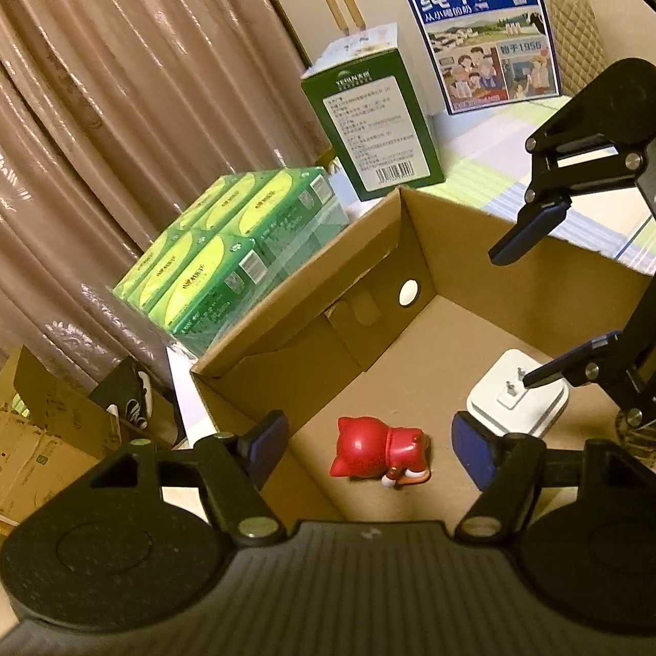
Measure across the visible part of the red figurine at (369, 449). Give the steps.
Actual size ≈ 6.6 cm
Edges: (336, 443), (426, 460)
Size in the image = √((426 − 336)² + (460 − 443)²) = 92 px
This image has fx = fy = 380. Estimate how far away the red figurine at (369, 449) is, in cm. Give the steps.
Depth = focal length × actual size / size in the image = 380 × 6.6 / 92 = 27.3 cm
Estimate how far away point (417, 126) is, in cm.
43.0
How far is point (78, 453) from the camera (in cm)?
69.3
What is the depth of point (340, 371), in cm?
33.0
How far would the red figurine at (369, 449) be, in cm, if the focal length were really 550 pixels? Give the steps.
Depth = focal length × actual size / size in the image = 550 × 6.6 / 92 = 39.5 cm
